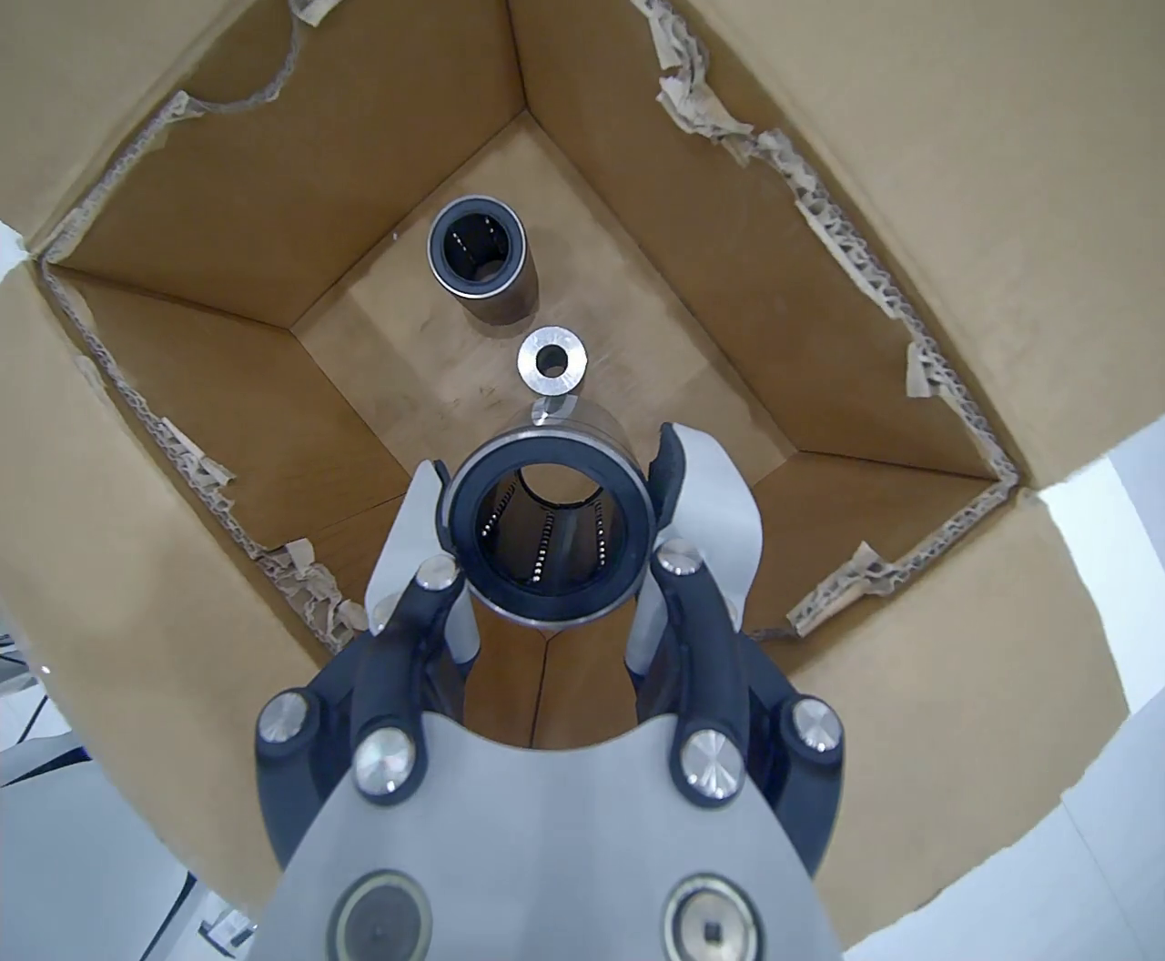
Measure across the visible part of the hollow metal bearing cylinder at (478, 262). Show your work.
Real span ≈ 4.9 cm
Endpoints: (434, 275), (528, 248)
Span in the image = √((528 - 434)² + (275 - 248)²) = 98 px
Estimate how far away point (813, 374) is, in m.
0.203
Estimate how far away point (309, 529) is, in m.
0.183
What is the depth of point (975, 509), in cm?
13.9
